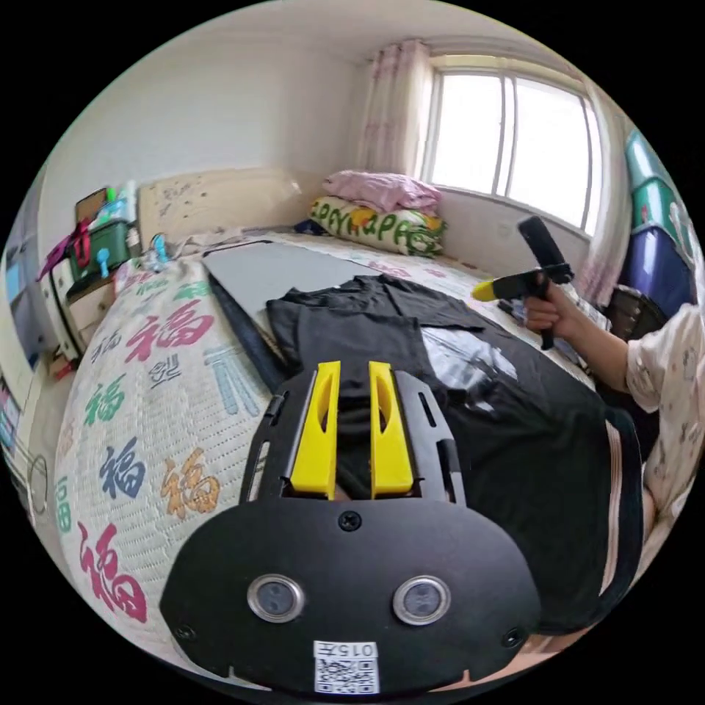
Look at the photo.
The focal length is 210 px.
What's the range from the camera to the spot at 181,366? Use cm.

31.4 centimetres

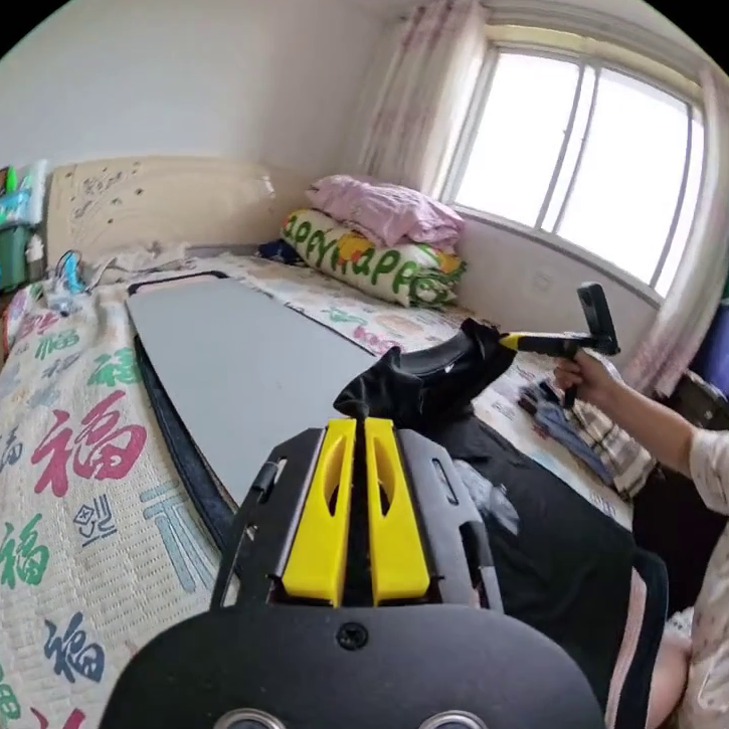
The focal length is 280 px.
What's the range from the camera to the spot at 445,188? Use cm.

211.3 centimetres

